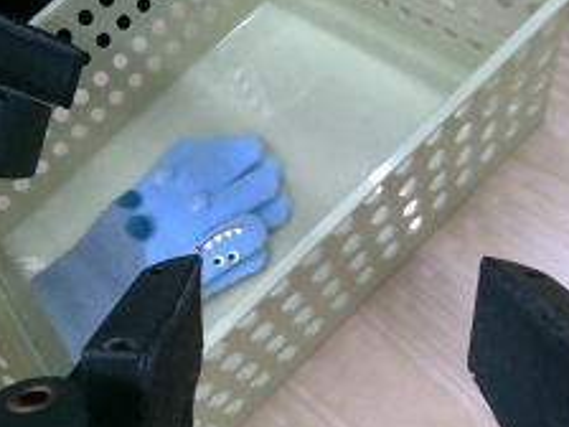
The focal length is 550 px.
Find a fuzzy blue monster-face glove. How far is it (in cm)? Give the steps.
Pixel: (207, 202)
Opposite edges: (42, 300), (281, 171)
Span in the image = √((281 − 42)² + (300 − 171)²) = 272 px
Physical span ≈ 13.1 cm
Distance = focal length × physical span ÷ span in the image = 550 × 13.1 ÷ 272 = 26.5 cm
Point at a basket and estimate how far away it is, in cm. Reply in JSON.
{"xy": [361, 54], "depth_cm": 30.9}
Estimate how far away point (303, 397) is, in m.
0.238
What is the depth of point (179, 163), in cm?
29.3
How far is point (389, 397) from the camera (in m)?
0.227
